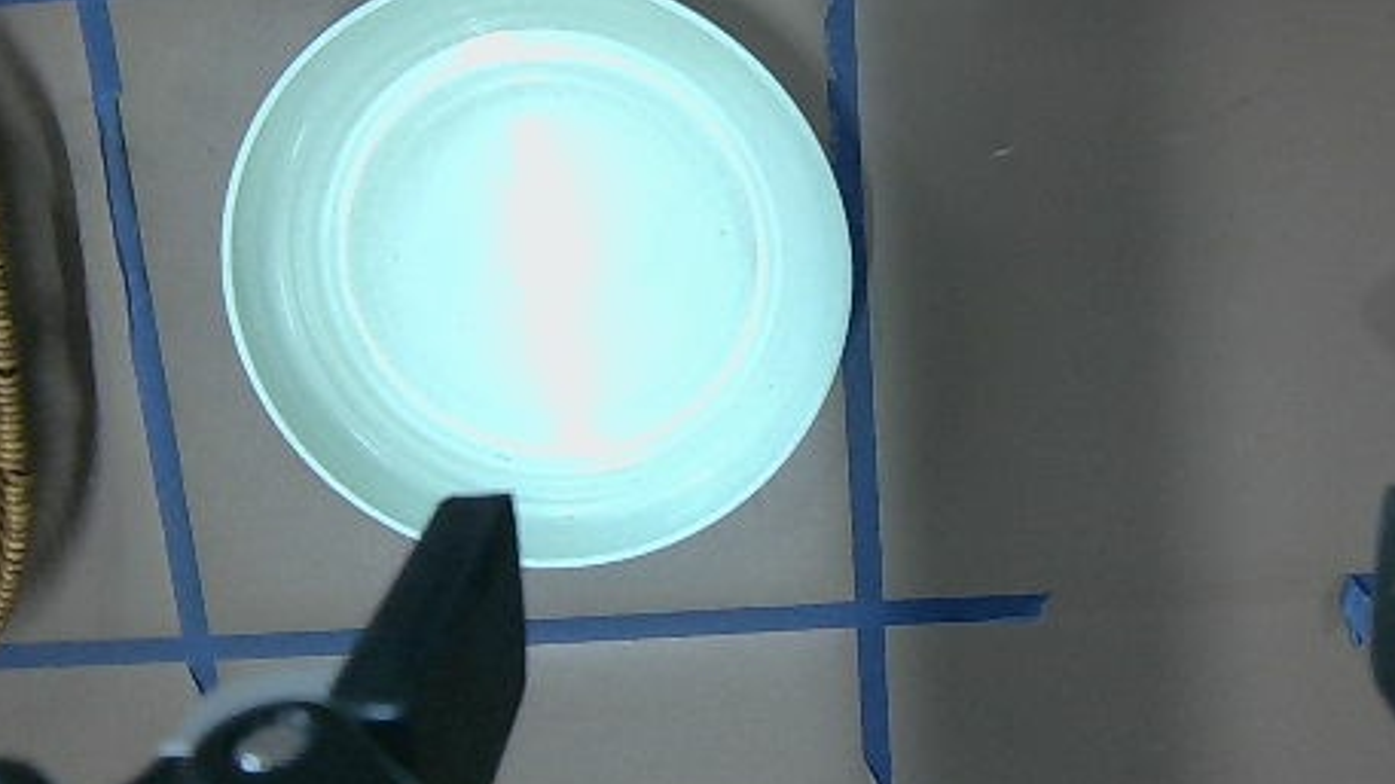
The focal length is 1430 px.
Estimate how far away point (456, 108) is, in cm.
45.5
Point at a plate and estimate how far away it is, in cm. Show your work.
Position in the image: (535, 251)
Edge pixels: (230, 183), (839, 339)
Span in the image = sqrt((839 - 230)**2 + (339 - 183)**2) = 629 px
Real span ~ 19.7 cm
Distance = focal length * real span / span in the image = 1430 * 19.7 / 629 = 44.8 cm
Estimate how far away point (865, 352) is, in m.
0.482
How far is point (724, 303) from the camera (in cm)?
47.0
